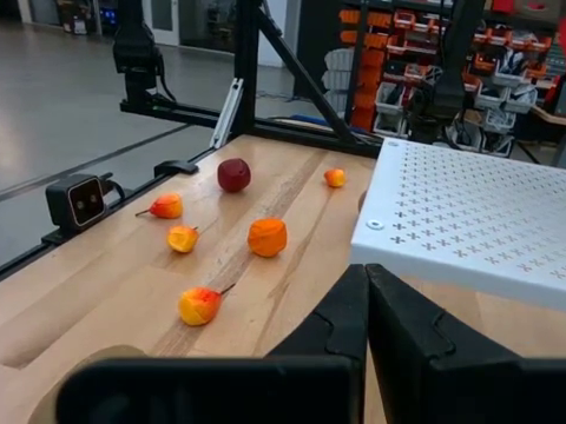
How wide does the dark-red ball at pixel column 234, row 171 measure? 4.5 centimeters.
